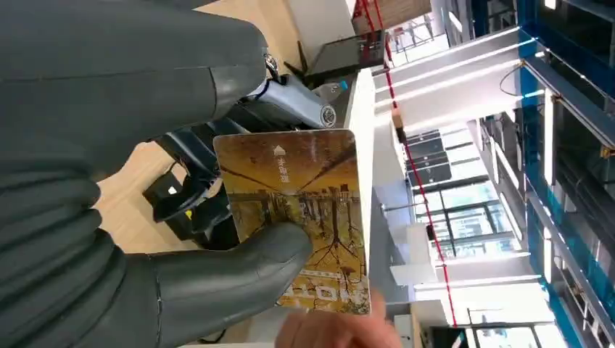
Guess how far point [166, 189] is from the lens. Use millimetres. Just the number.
511
